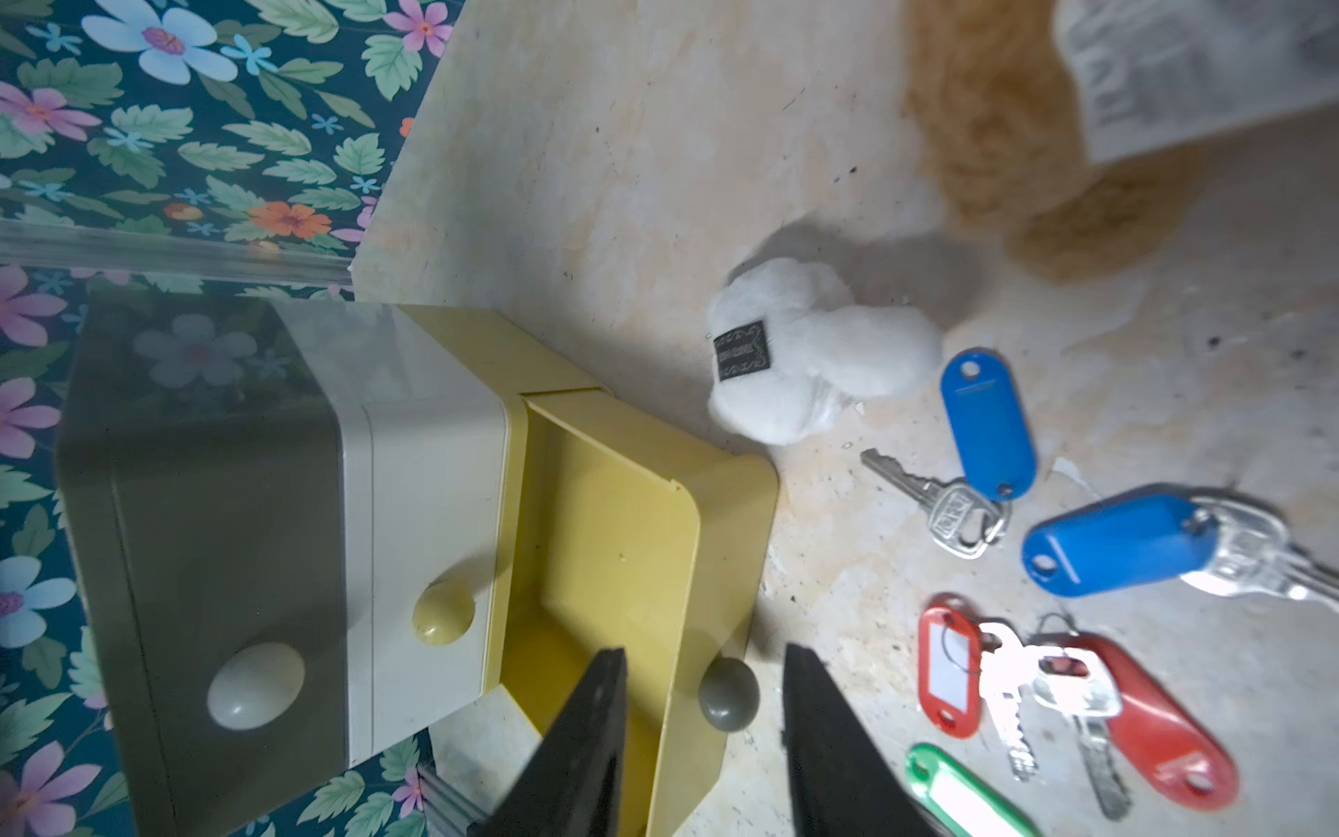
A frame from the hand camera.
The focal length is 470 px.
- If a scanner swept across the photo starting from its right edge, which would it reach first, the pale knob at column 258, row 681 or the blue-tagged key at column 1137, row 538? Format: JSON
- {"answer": "the blue-tagged key"}
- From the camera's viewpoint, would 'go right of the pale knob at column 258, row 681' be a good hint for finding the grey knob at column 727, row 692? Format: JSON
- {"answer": "yes"}
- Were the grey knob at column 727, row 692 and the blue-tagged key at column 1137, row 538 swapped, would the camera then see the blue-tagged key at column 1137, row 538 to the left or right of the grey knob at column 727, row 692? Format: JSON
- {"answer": "left"}
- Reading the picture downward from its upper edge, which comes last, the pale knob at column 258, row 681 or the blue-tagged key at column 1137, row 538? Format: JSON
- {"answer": "the pale knob"}
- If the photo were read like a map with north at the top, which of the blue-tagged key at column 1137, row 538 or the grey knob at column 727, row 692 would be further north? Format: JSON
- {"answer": "the blue-tagged key"}
